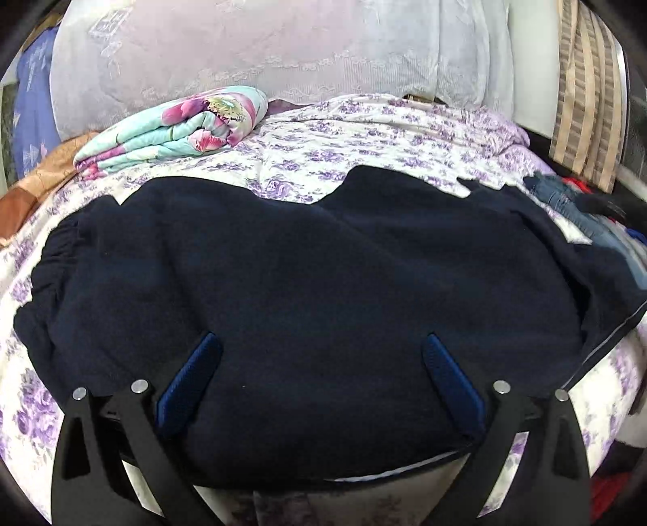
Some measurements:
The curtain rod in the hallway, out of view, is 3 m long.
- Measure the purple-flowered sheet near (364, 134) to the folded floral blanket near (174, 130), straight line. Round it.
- Roughly 46cm in a straight line.
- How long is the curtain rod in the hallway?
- 3 m
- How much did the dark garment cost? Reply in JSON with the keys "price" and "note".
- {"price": null, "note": "The photo doesn't show what the garment cost."}
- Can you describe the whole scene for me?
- A dark navy or black piece of clothing is spread out over white fabric with purple flowers. Other cloth items lie around it, including a folded mint and pink floral one, something denim and a brown striped piece. Two black gripper jaws with blue pads reach in from the bottom edge.
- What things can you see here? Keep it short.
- Dark garment, floral fabrics, striped cloth, denim, gripper jaws
